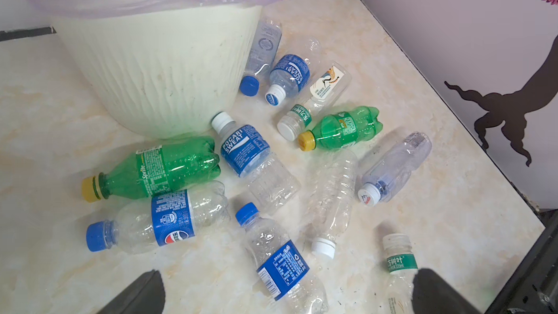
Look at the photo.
Query: If the arm must grab whichever item is horizontally nearer the left edge of the image, which does it take, the blue cap at pixel (248, 210) or the large green bottle at pixel (158, 170)?
Result: The large green bottle.
Query: Sliding the blue cap at pixel (248, 210) away from the large green bottle at pixel (158, 170)? Push it right or left, as the camera sees it?
Result: Right.
